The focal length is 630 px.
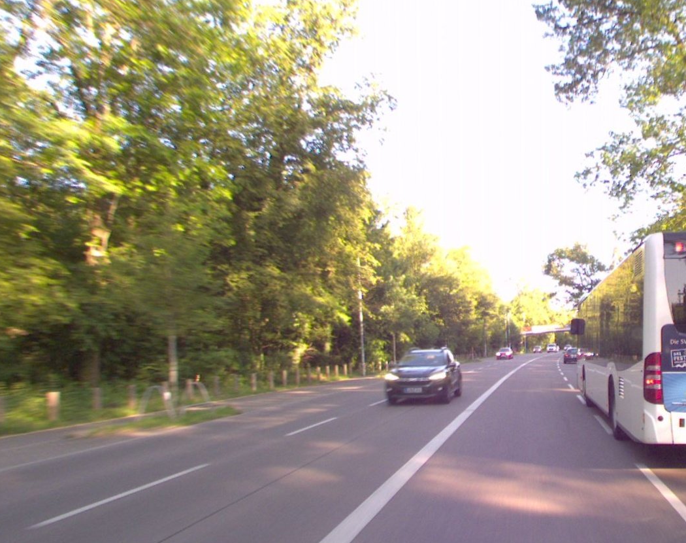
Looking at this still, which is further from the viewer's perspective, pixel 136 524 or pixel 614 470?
pixel 614 470

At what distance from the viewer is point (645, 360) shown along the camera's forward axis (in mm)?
6625

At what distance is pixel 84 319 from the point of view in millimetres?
24424

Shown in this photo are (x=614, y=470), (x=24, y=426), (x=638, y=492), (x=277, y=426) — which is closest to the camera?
(x=638, y=492)

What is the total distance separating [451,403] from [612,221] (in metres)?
18.4

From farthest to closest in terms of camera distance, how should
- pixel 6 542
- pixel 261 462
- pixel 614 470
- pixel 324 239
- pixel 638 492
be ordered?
pixel 324 239 → pixel 261 462 → pixel 614 470 → pixel 6 542 → pixel 638 492

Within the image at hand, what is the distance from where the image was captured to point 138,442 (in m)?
13.4

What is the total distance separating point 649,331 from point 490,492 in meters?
2.55

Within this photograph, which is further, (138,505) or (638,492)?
(138,505)

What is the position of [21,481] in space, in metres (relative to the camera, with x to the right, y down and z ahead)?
(-4.10, 2.81, 9.63)

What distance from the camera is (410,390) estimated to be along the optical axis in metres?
17.5

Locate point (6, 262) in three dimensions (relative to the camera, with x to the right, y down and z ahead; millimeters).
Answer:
(-9917, -122, 23326)

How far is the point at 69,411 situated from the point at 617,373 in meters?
15.9

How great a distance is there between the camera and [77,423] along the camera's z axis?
18939 mm

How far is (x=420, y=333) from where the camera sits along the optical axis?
5269 centimetres

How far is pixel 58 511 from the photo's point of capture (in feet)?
24.5

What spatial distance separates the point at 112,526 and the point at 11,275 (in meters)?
17.7

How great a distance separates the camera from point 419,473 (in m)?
7.97

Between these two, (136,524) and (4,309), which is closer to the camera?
(136,524)

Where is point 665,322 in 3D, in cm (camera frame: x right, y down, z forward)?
(335, 48, 603)

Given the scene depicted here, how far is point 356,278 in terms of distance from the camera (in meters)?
34.9

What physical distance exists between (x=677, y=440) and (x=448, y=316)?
6192cm

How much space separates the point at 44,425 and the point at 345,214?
19678mm
